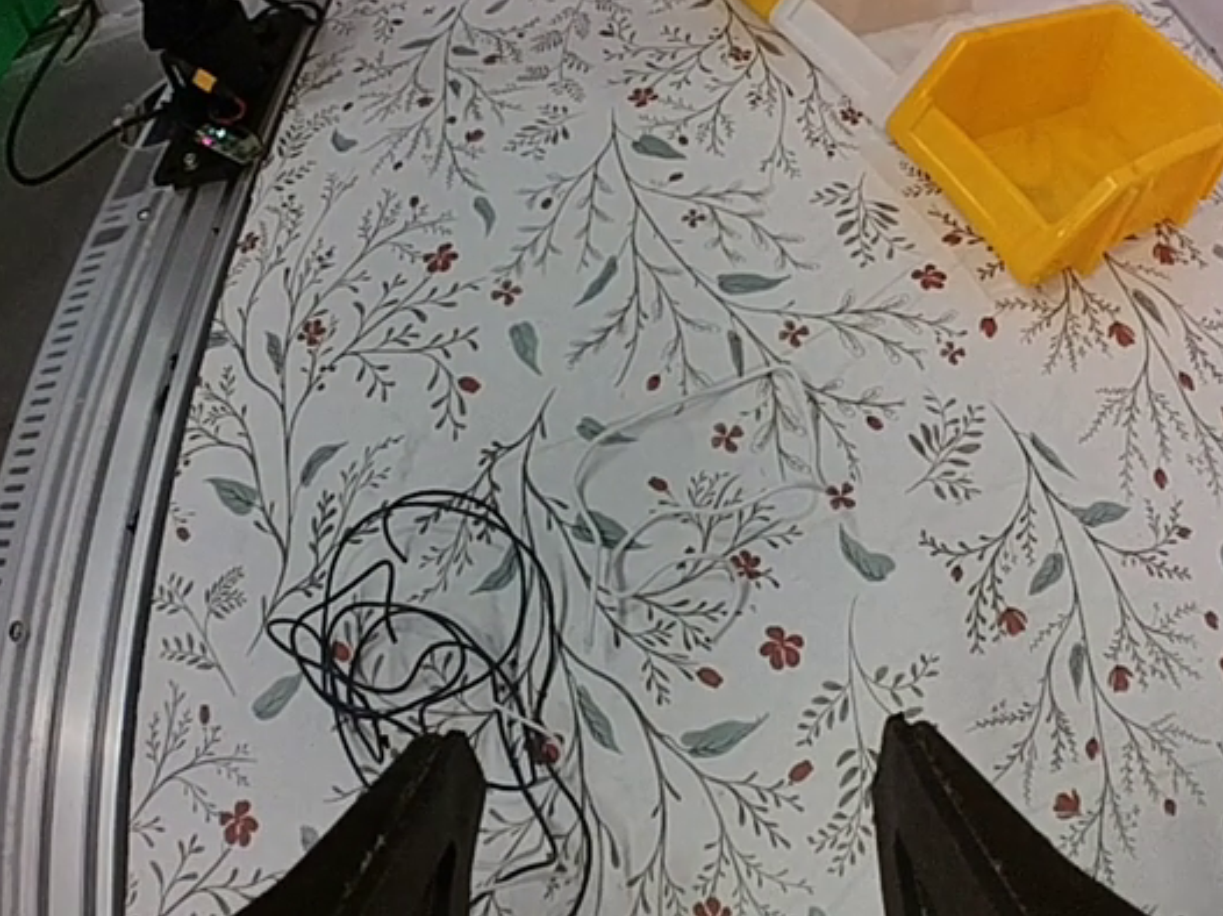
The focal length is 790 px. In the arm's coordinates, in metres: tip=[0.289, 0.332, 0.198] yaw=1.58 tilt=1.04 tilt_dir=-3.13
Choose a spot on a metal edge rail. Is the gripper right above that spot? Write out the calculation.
Metal edge rail: at (45, 680)
Where the gripper would land: (685, 812)
Offset right in the picture ~ -0.297 m
Offset up in the picture ~ 0.028 m
Picture right, in the arm's axes = (cos(yaw), sin(yaw)) = (cos(1.58), sin(1.58)) = (-0.009, 1.000)
Picture up, in the arm's axes = (-sin(yaw), cos(yaw)) = (-1.000, -0.009)
Move = offset right * picture right + offset up * picture up = -0.297 * (-0.009, 1.000) + 0.028 * (-1.000, -0.009) = (-0.025, -0.297) m
Target = tip + move = (0.289, 0.332) + (-0.025, -0.297) = (0.264, 0.035) m
Length of the move = sqrt((-0.025)**2 + (-0.297)**2) = 0.298 m
Lined up (within 0.02 m)? 0.298 >= 0.02, so no
